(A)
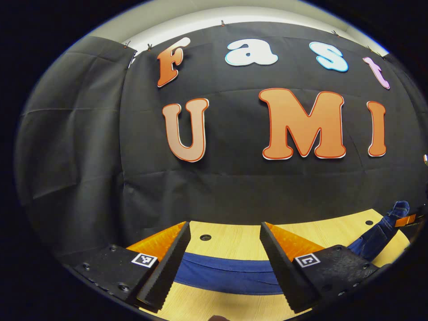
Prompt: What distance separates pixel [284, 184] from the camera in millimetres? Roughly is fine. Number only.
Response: 542

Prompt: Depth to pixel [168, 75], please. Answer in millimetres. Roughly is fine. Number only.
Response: 594

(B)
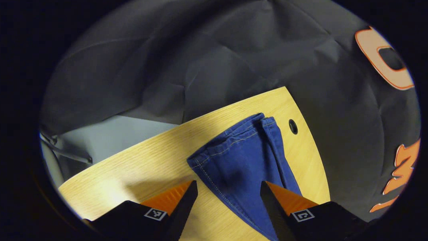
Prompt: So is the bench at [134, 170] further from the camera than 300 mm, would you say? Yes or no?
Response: No

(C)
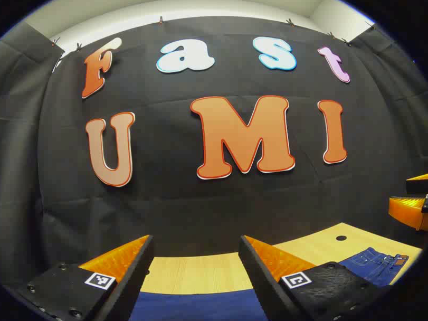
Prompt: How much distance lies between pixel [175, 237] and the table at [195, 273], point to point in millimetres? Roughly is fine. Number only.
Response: 201

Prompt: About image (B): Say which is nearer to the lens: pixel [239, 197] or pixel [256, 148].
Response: pixel [239, 197]

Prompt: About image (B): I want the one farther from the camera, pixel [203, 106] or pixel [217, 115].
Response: pixel [203, 106]

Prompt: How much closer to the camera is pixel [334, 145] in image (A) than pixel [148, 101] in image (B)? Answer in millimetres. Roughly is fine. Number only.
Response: 321

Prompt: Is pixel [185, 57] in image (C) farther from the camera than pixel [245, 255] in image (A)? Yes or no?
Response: Yes

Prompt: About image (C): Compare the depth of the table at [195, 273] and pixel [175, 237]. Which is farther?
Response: pixel [175, 237]

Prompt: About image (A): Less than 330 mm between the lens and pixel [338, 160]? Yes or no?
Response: No

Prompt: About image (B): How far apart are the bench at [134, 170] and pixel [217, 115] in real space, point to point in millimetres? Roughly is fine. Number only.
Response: 177

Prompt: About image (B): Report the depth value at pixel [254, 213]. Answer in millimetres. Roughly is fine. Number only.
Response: 176

